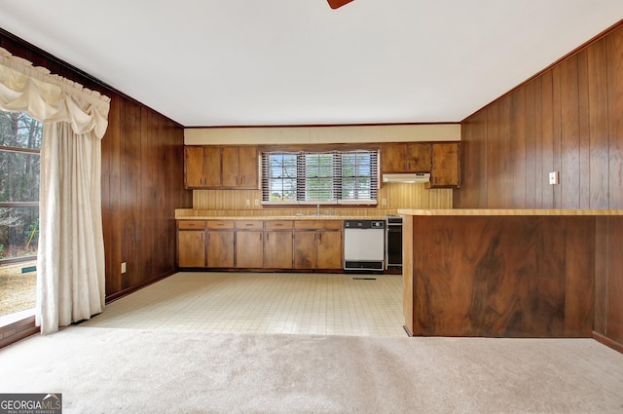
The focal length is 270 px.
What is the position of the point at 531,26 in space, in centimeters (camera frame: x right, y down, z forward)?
(164, -134, 199)

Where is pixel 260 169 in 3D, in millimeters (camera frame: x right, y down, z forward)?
(-916, -663, 4797)

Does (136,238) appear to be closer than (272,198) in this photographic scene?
Yes

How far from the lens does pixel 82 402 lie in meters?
1.45

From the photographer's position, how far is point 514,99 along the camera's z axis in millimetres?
3102

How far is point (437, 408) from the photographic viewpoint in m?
1.42

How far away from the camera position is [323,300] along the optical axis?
10.1ft

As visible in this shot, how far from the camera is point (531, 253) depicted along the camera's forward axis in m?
2.14

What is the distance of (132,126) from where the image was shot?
340 cm

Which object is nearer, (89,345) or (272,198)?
(89,345)

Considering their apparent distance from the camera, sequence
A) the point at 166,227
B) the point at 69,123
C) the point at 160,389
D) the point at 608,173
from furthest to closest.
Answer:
the point at 166,227
the point at 69,123
the point at 608,173
the point at 160,389

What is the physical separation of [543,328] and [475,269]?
2.37ft

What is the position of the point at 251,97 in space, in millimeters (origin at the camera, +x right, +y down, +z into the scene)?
(-752, -1369, 3359)

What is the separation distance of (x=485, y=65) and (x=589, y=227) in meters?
1.68

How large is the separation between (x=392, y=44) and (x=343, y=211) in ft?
9.66

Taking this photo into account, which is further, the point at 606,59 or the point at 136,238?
the point at 136,238

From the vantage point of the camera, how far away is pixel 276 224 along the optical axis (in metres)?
4.38

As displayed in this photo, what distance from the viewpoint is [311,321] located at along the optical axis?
2.50 meters

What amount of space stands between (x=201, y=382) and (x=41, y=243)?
1.86 meters

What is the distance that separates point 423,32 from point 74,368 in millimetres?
3436

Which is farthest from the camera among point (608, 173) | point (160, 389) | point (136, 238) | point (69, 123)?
point (136, 238)

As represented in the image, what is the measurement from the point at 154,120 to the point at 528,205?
4.88 metres

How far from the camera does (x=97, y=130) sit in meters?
2.69
